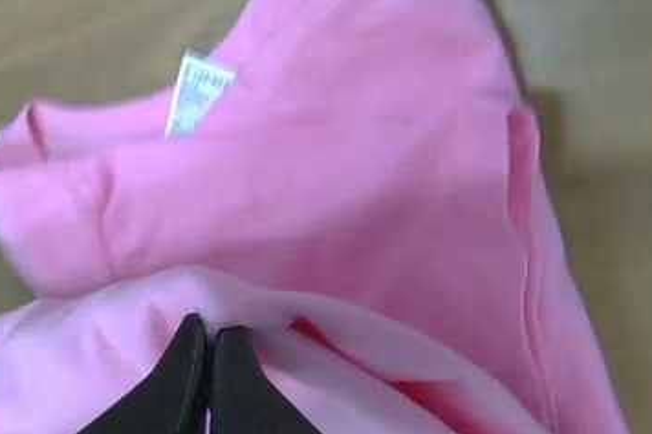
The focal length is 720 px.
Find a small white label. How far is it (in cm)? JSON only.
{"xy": [204, 81], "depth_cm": 27.7}
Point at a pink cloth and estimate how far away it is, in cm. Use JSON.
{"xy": [361, 167], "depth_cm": 24.7}
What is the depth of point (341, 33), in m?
0.238
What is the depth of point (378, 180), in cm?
24.4
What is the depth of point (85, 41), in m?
0.311
